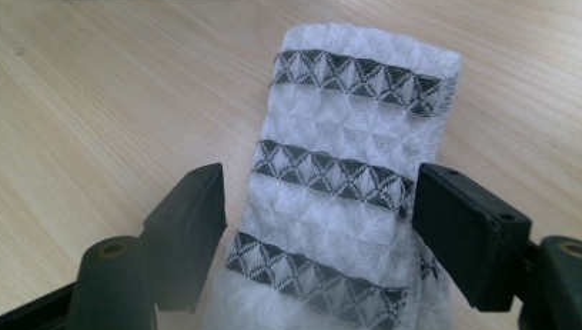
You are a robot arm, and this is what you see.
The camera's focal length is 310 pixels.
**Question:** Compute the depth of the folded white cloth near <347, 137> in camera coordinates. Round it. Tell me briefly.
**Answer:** Its depth is about 0.10 m.

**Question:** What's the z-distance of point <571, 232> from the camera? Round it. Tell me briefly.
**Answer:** Roughly 0.12 m from the viewpoint.

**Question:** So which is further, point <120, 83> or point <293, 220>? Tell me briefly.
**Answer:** That's point <120, 83>.

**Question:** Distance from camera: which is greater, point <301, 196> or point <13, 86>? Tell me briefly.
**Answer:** I think point <13, 86>.

